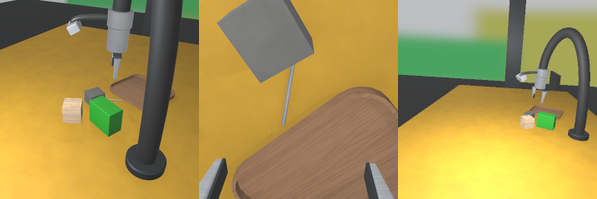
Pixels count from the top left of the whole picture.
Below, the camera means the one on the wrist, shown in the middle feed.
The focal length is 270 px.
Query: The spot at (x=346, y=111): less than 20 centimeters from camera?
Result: no
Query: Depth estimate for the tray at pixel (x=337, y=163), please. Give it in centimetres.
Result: 28.0 centimeters
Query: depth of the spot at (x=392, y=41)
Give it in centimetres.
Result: 22.3 centimeters
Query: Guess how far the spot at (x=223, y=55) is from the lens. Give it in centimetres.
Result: 22.9 centimeters
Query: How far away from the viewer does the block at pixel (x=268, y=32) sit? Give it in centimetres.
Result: 18.2 centimeters
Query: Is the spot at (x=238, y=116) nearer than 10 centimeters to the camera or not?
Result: no
